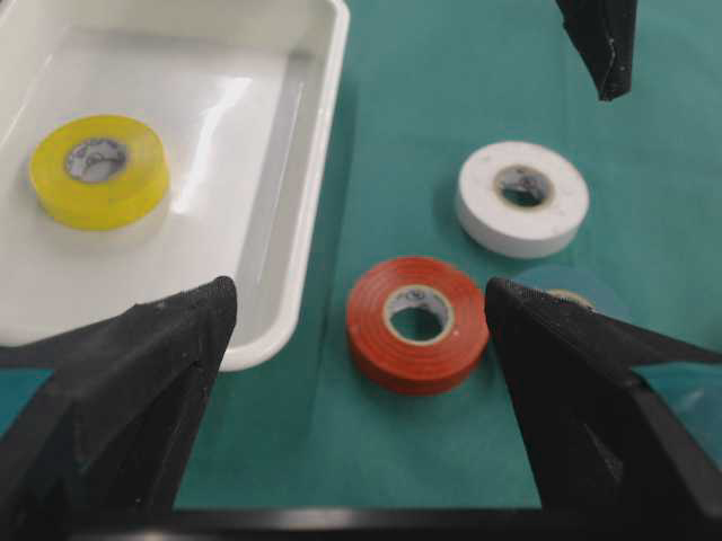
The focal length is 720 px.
> Looking at this photo, is the spot at pixel (660, 88) farther from the camera than the orange tape at pixel (416, 322)?
A: No B: Yes
B
> Checking: how far is the spot at pixel (613, 111) from the orange tape at pixel (416, 322)?
A: 22.8 cm B: 10.7 cm
A
> How far does the camera sit from the spot at pixel (167, 278)?
A: 39.2 cm B: 70.1 cm
A
> From the camera, how far is the spot at pixel (604, 266)?
A: 25.1 cm B: 41.5 cm
B
> the spot at pixel (613, 111) or the spot at pixel (484, 204) nearer to camera
A: the spot at pixel (484, 204) B: the spot at pixel (613, 111)
A
> How far apart are the spot at pixel (484, 204) and the spot at pixel (327, 37) in real space, point to point?
A: 32.9 cm B: 15.7 cm
B
